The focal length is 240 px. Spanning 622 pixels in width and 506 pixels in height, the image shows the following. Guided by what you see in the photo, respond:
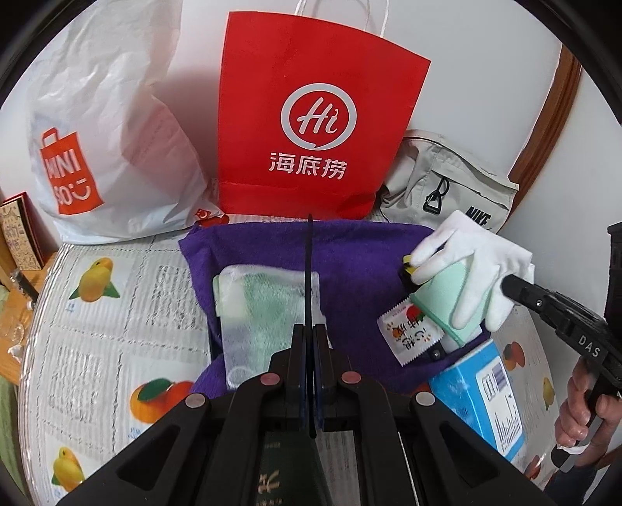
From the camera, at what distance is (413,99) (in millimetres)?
209

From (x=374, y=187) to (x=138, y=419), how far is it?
1.287ft

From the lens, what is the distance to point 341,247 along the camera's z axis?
12.67 inches

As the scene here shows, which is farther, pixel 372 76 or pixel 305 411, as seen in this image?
pixel 372 76

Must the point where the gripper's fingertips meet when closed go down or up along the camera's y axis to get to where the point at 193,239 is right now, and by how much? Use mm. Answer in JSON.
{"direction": "up", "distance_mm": 67}

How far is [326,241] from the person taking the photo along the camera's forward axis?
31.3 cm

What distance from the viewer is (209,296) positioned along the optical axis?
0.673ft

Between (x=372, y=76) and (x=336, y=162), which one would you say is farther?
(x=336, y=162)

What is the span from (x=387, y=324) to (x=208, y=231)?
0.738ft

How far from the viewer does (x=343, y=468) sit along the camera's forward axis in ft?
0.54

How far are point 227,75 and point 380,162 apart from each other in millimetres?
217

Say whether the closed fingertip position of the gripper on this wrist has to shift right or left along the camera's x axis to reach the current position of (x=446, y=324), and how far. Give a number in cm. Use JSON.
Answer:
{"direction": "right", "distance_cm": 11.9}

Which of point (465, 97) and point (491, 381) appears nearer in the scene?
point (491, 381)

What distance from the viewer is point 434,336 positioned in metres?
0.24

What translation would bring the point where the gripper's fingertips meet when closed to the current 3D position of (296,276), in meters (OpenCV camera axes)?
(-0.010, -0.029, 0.087)

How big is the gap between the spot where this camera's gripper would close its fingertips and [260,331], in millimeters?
78

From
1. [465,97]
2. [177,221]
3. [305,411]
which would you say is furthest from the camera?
[465,97]

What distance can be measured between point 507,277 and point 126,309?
36.8 cm

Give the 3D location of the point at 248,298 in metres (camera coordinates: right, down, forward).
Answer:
(-0.051, 0.024, 0.202)

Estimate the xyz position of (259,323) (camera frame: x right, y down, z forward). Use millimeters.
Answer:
(-41, 45, 199)

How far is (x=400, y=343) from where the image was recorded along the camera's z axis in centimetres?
24.4

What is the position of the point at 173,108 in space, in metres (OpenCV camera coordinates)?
(-0.196, -0.238, 0.250)

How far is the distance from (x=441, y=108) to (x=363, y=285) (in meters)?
0.38

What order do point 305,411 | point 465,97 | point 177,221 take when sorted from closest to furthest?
point 305,411
point 177,221
point 465,97

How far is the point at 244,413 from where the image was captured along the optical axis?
61 millimetres

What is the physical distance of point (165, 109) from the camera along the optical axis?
176mm

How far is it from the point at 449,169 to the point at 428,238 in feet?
0.63
